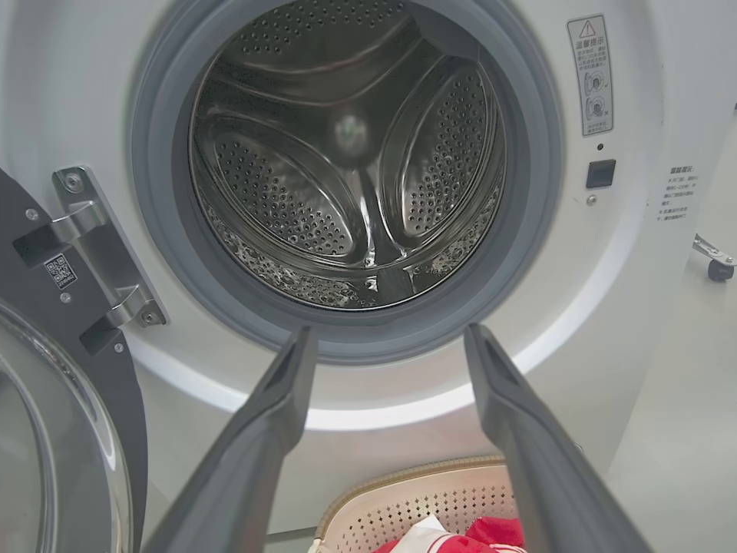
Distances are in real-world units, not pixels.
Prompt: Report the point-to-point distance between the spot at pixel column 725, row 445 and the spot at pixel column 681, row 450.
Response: 7.0 cm.

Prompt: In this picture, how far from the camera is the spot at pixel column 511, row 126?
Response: 27.2 cm.

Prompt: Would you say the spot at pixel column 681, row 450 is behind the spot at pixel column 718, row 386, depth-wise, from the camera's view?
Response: No.

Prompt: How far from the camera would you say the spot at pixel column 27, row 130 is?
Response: 23.5 cm.

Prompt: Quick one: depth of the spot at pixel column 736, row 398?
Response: 57.7 cm.

